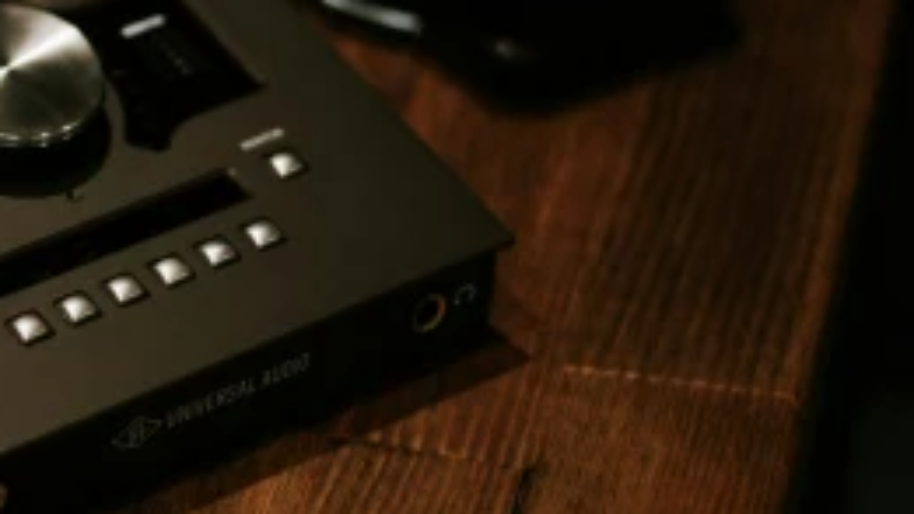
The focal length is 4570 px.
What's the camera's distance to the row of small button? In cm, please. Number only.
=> 87.9
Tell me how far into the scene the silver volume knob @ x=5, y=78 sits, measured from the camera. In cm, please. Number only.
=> 90.9
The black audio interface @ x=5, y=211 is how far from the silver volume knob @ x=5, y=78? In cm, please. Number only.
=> 3.1
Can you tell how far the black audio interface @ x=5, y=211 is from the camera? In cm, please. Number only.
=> 89.1
